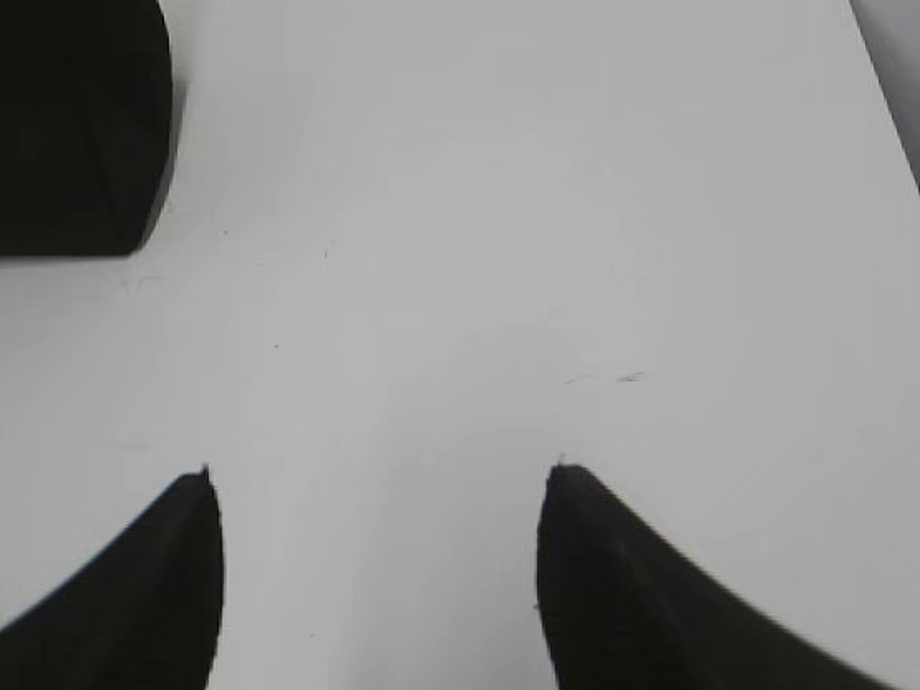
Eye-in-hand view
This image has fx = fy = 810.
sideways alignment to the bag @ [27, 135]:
15.5 cm to the left
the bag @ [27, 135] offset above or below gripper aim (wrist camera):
1.6 cm up
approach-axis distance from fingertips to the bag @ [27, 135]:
28.2 cm
